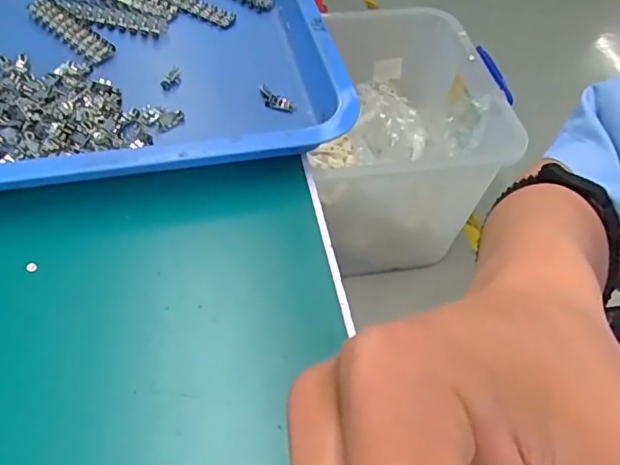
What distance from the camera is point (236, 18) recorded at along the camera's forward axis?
53.4 cm

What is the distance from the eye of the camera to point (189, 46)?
49.9 centimetres

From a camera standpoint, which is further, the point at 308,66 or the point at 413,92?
the point at 413,92

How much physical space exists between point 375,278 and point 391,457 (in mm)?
1144

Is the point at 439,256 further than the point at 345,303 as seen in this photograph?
Yes

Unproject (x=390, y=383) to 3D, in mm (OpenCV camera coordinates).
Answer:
(15, 29, 104)

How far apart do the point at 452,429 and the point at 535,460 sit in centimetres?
2.4

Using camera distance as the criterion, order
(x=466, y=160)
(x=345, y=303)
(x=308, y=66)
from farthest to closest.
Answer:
(x=466, y=160) > (x=308, y=66) > (x=345, y=303)

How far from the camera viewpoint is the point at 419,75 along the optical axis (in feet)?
4.383

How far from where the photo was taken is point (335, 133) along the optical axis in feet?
1.322

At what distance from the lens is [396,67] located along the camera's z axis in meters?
1.332

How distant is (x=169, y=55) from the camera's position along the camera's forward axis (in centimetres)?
48.6

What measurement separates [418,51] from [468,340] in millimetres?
1269

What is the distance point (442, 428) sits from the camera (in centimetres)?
10.0

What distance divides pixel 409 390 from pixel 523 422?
0.028 meters

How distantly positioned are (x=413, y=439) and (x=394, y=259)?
1133 millimetres

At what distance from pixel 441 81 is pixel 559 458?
1305 millimetres

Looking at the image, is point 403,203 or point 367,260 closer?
point 403,203

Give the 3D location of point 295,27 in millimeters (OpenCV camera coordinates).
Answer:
(-13, -192, 513)

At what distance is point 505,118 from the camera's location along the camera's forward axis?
3.374 feet

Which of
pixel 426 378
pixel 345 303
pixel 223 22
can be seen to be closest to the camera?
pixel 426 378

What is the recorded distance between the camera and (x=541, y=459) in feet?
0.364

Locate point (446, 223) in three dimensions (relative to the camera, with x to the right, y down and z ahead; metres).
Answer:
(0.281, -0.018, 1.131)
